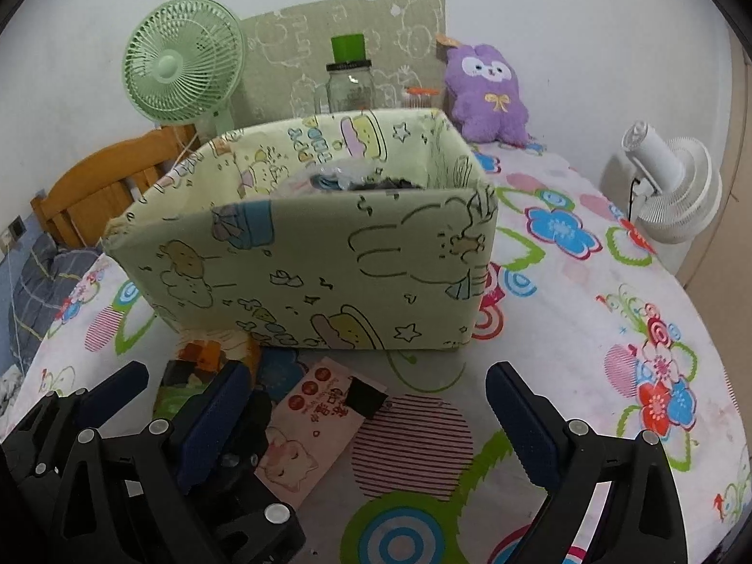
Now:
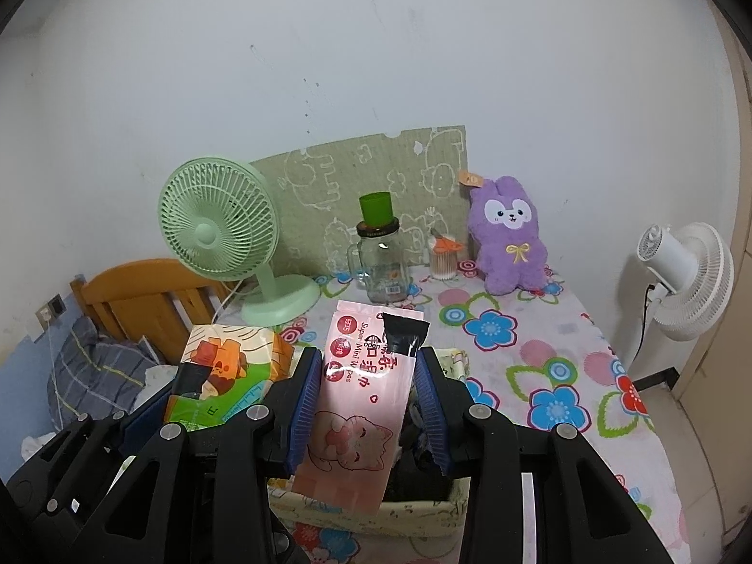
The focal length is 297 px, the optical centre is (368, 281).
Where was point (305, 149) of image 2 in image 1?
[278, 10]
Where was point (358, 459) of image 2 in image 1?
moved
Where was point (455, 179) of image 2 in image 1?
[432, 41]
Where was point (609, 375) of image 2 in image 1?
[609, 214]
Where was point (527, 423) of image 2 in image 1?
[528, 231]
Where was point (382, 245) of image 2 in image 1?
[352, 79]
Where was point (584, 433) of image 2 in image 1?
[596, 253]
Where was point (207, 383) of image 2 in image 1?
moved
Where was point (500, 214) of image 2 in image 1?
[479, 68]
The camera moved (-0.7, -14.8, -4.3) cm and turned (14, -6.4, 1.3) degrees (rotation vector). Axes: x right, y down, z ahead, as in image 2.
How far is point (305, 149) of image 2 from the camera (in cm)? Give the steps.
Match in image 1: (278, 10)
Lens distortion: too large to triangulate
Estimated depth ~ 54.8 cm
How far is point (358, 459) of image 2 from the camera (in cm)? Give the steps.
Match in image 1: it moved, so can't triangulate
Estimated depth ~ 10.1 cm
